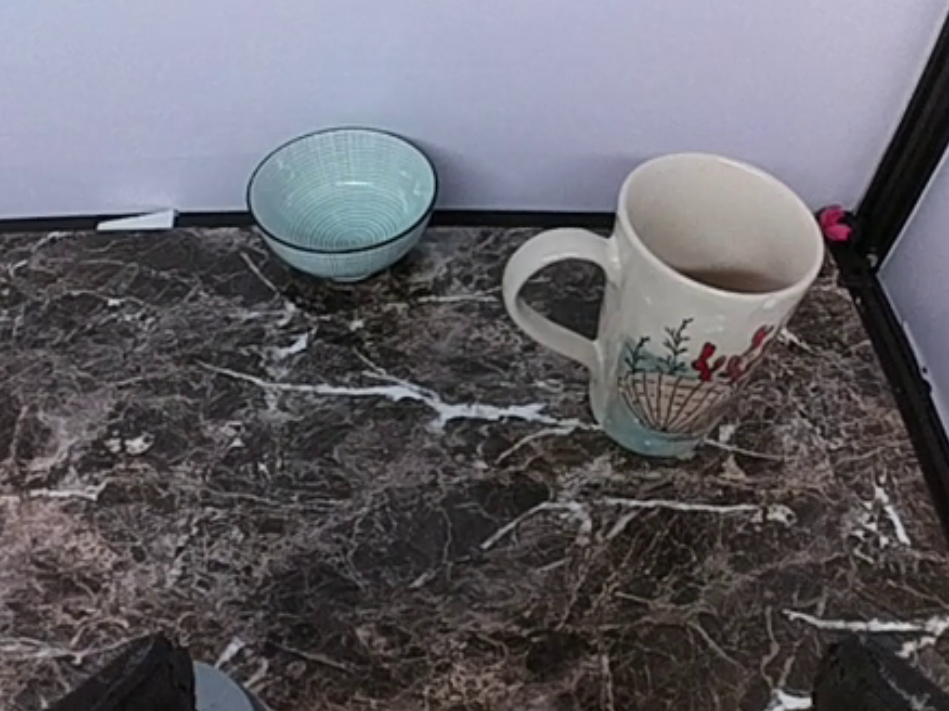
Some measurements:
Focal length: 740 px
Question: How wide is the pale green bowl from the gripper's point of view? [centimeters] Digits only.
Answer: 10.9

